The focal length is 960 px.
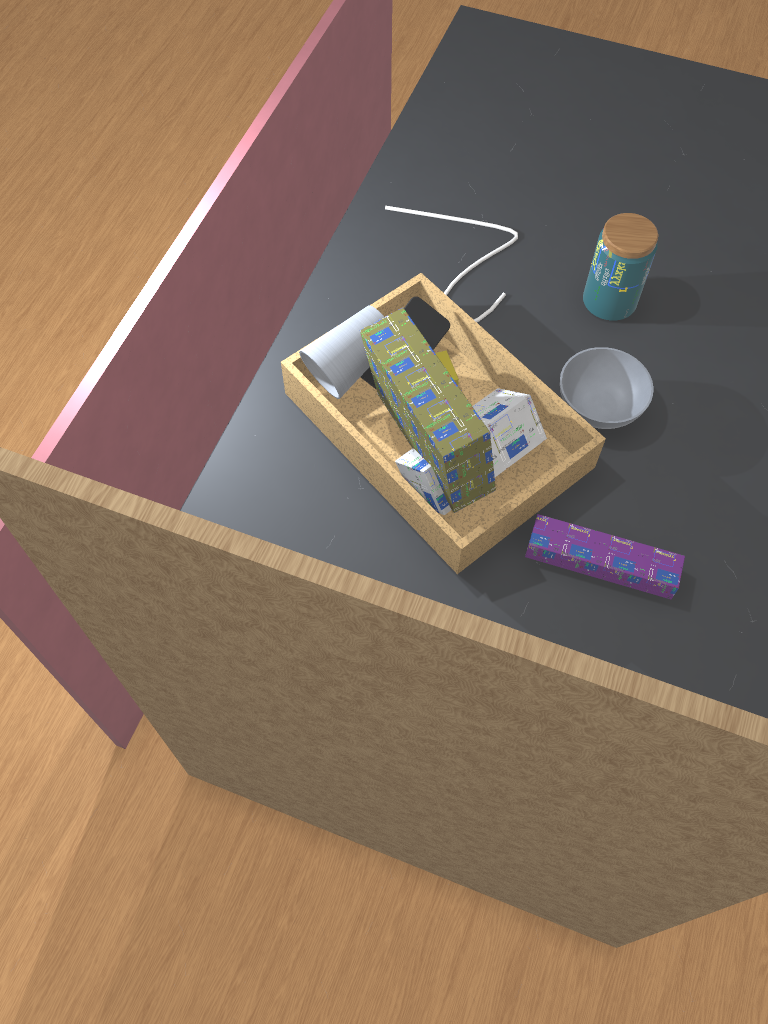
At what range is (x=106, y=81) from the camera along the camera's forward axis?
2771 millimetres

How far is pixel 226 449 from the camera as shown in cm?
136.8

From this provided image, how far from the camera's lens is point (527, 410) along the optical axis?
1293 millimetres

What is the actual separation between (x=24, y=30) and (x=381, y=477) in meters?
2.370

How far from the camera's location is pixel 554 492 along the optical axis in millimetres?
1309

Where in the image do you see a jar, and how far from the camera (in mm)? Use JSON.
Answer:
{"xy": [620, 266], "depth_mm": 1375}

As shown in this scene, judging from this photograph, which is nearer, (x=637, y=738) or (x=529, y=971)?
(x=637, y=738)

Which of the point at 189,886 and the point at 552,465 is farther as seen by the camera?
the point at 189,886

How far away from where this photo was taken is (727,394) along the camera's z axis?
141.7cm

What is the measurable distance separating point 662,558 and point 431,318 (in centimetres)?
46.4

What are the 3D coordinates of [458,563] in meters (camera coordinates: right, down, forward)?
(0.097, 0.067, 1.248)

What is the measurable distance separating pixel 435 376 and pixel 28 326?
1519 mm

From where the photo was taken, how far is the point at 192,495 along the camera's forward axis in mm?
1332

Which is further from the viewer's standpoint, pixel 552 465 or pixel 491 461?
pixel 552 465

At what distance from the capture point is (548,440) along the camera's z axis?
1374mm

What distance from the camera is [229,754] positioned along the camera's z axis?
150.0cm

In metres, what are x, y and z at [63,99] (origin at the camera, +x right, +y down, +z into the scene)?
(-0.911, -1.173, 2.733)

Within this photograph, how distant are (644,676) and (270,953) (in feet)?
3.994
